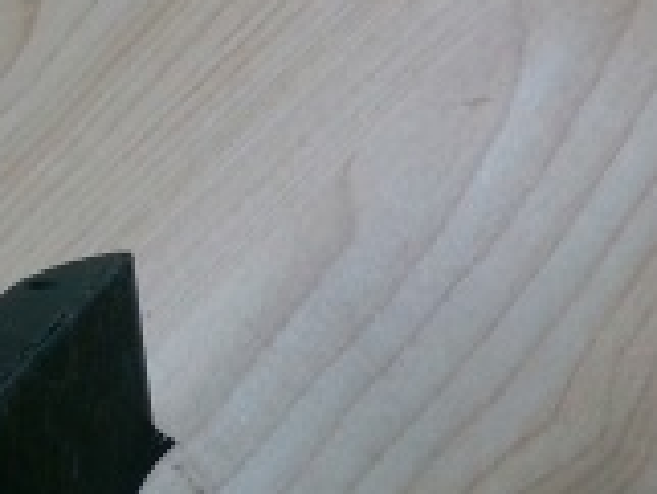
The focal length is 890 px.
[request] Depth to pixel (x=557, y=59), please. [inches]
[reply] 7.2 in
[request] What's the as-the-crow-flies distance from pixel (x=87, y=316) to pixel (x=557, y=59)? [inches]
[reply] 4.9 in
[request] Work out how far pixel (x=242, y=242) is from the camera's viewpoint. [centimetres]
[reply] 18.5 cm
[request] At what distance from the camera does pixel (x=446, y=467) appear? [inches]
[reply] 6.1 in
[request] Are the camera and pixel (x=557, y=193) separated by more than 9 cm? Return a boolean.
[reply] true
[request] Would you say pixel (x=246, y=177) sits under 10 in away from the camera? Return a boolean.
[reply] true
